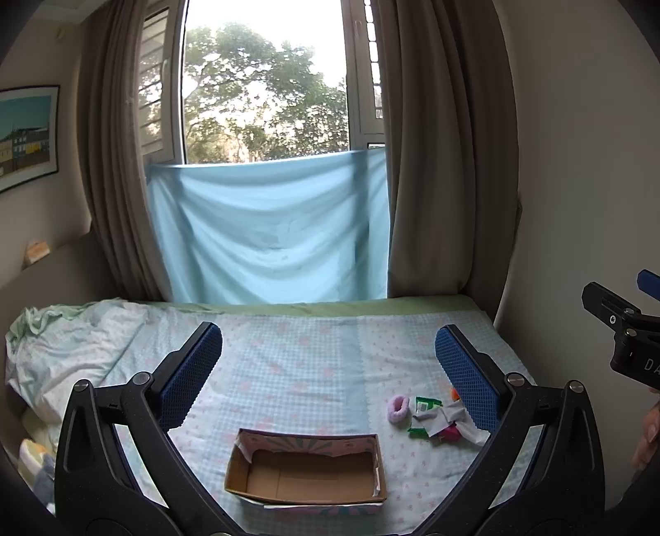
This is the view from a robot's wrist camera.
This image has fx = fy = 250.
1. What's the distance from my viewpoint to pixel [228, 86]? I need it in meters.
about 0.984 m
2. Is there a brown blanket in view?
no
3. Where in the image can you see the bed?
[288, 363]
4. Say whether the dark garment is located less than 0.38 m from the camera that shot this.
I can't spot any dark garment.
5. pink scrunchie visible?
yes
